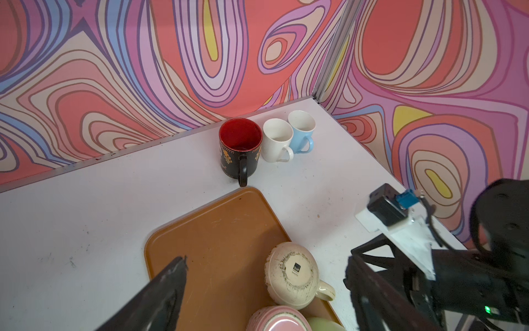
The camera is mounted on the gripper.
Sorting by position in the frame with the highest in the image listed first, which of the light blue cup at (302, 122) or the white mug at (294, 284) comes first?
the light blue cup
Would an on-camera flash light the light blue cup at (302, 122) less strongly than the white mug at (294, 284)?
yes
